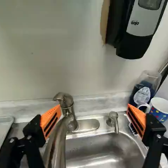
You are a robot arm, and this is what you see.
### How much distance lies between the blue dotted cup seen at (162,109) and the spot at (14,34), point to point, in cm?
56.1 cm or so.

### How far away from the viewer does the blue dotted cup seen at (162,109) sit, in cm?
Looks like 28.6 cm.

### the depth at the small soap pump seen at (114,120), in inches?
The depth is 13.2 in.

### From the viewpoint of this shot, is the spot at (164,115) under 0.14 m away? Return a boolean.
False

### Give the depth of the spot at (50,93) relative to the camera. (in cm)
The spot at (50,93) sits about 40.0 cm away.

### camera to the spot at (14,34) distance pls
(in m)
About 0.264 m from the camera.

